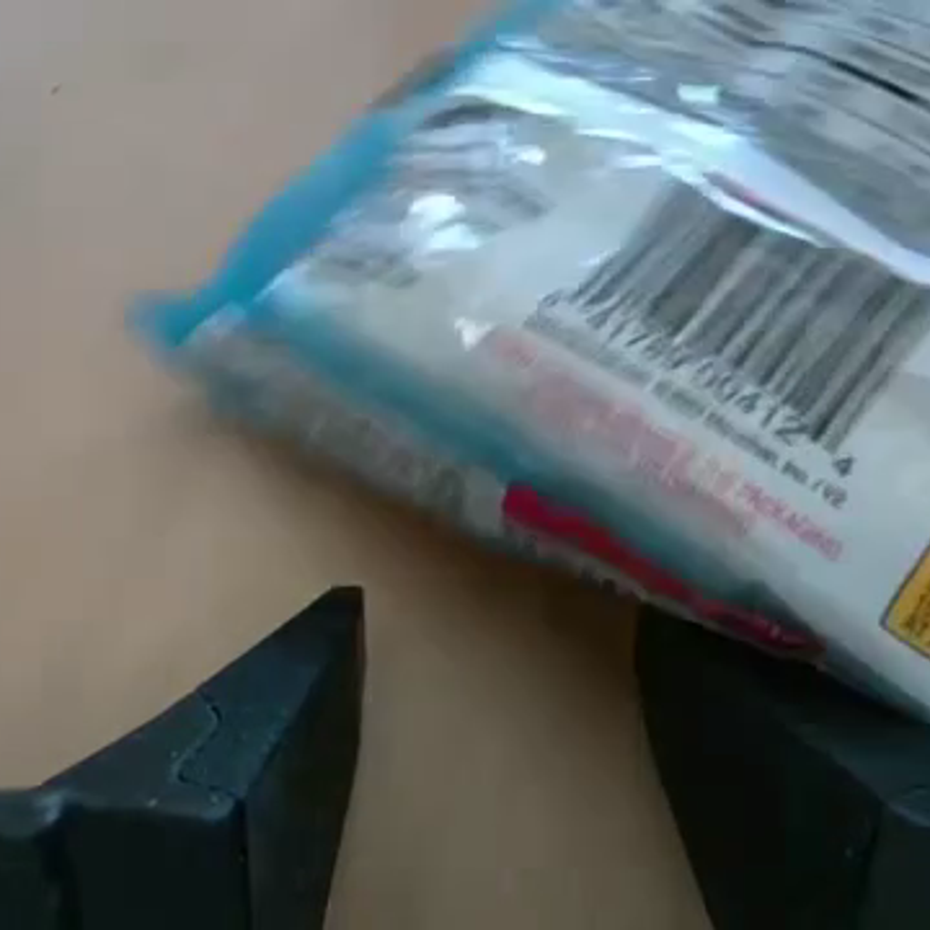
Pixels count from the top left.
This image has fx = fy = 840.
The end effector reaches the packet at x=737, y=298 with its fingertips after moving 0.020 m right, 0.044 m up and 0.018 m back.
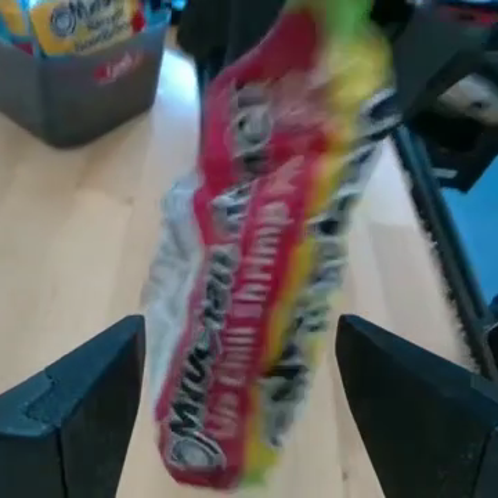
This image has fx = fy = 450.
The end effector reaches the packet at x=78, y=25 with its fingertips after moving 0.098 m left, 0.100 m up and 0.263 m forward.
